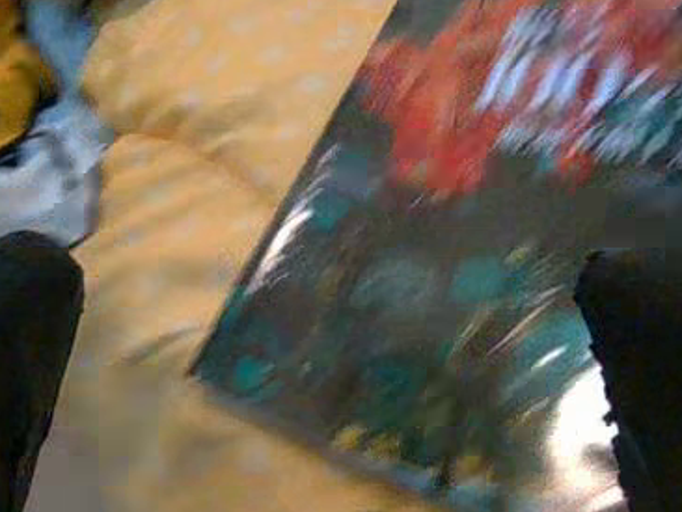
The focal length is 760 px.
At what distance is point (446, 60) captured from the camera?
10.36 inches

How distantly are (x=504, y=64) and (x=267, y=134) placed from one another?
0.298 ft

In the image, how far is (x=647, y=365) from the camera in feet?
0.296

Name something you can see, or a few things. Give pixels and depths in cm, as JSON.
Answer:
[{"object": "book", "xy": [520, 200], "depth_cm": 21.9}]

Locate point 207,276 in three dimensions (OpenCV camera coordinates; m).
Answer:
(-0.047, 0.007, 0.264)

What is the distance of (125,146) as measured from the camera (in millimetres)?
331

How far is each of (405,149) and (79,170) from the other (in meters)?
0.173

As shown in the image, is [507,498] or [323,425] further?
[323,425]

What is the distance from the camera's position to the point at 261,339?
0.775 ft

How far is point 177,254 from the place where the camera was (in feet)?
0.912

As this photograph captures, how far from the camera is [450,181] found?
0.770 feet

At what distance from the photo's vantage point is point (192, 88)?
1.043 ft

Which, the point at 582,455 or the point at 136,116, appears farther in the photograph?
the point at 136,116

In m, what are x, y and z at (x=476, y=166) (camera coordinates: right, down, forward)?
(0.040, -0.027, 0.233)

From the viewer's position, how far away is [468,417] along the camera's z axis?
192 mm

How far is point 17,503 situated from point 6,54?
0.351m

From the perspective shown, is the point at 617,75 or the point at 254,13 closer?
the point at 617,75

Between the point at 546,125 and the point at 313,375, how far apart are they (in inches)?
3.97
